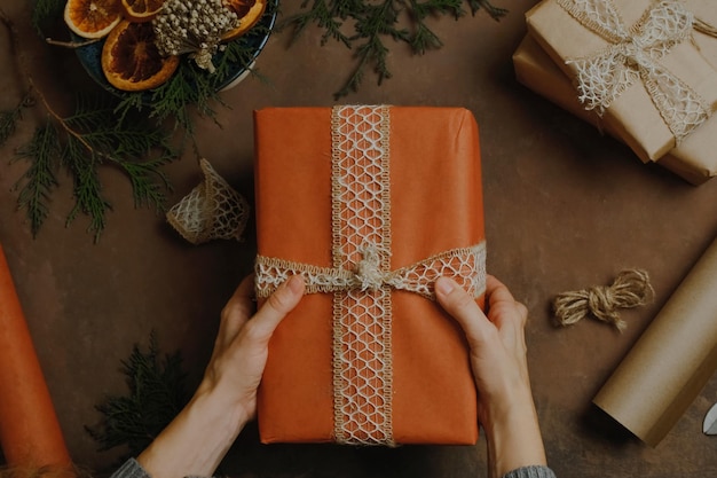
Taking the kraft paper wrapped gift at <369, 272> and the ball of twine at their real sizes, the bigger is the kraft paper wrapped gift.
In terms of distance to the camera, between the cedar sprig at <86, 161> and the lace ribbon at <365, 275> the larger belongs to the cedar sprig.
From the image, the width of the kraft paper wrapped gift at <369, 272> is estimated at 180 mm.
